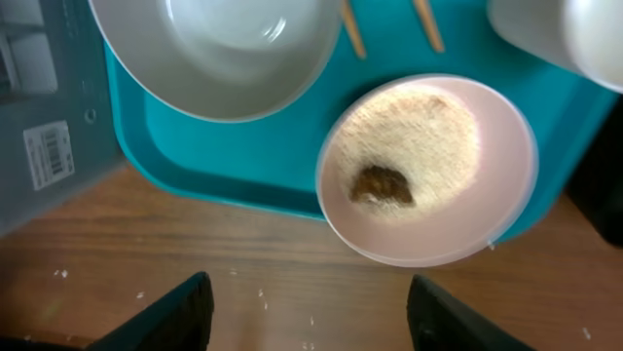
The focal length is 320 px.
Distance of the cup located at 568,30 from the gripper fingertips? 5.2 inches.
Distance of the teal tray located at 243,165 from the gripper fingertips? 5.9 inches.
Distance of the bowl located at 226,58 from the gripper fingertips? 5.9 inches.
Distance of the small white sticker located at 46,137 from the gripper fingertips? 6.1 inches.
